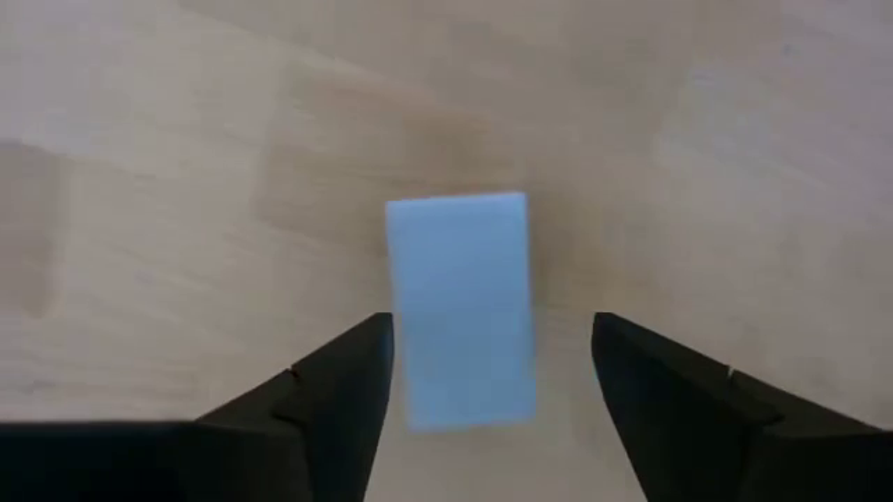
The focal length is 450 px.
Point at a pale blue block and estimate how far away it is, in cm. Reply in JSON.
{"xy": [456, 236], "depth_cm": 11.4}
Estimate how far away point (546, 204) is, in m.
0.13
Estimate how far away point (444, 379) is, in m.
0.12
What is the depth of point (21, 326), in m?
0.13
